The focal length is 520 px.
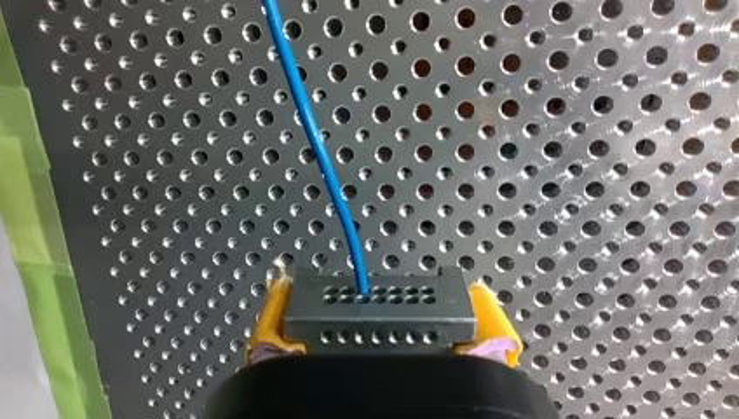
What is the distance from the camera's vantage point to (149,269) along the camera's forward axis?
0.318 metres

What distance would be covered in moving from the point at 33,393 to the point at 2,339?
47 millimetres

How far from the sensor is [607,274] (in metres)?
0.268

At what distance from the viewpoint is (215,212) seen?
0.963ft

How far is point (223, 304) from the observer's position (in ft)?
1.042

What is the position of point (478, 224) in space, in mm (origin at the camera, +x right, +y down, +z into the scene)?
(55, 0, 270)

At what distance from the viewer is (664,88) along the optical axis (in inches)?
9.07

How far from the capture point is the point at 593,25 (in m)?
0.226

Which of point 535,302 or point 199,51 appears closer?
point 199,51

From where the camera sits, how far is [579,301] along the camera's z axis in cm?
27.9

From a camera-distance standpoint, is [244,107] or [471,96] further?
[244,107]

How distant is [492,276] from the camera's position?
0.280m

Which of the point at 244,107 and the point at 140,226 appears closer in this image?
the point at 244,107

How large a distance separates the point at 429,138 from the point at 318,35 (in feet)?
0.235

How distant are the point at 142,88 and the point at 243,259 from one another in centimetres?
10.5

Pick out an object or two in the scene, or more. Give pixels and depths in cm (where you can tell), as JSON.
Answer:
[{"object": "perforated table", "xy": [610, 175], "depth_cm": 24.9}, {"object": "blue cable", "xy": [321, 149]}, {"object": "black connector", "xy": [379, 313]}]

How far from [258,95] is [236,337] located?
151 mm

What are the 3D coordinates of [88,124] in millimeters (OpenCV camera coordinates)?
(-155, -54, 289)
